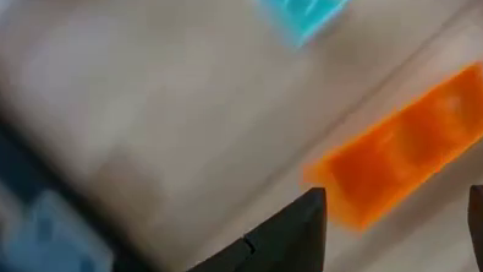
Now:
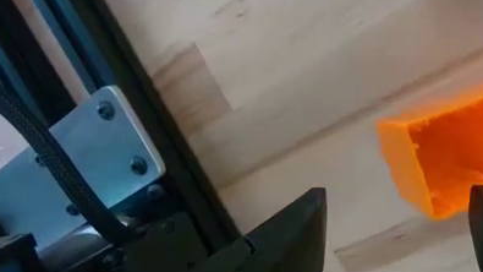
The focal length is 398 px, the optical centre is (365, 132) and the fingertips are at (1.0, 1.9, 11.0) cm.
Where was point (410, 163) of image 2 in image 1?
[333, 189]
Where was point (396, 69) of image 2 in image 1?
[303, 126]
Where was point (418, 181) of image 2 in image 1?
[343, 202]
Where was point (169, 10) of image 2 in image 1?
[90, 123]
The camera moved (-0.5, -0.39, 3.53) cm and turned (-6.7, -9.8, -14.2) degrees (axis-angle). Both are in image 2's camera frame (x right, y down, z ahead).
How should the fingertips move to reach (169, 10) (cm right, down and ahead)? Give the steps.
Same point in image 1: (90, 123)
Lens distortion: small, but the shift is too small to rely on once the turn is undone
Depth by eye ≈ 19.7 cm
Right of the camera = (x − centre x) × depth / focal length = (169 − 365) × 19.7 / 398 = -9.7 cm
Down from the camera = (y − centre y) × depth / focal length = (10 − 132) × 19.7 / 398 = -6.0 cm
Offset = (right, down, depth) − fingertips = (-9.7, -6.0, 19.7) − (1.0, 1.9, 11.0) = (-10.7, -7.9, 8.7) cm
Between the fingers? no
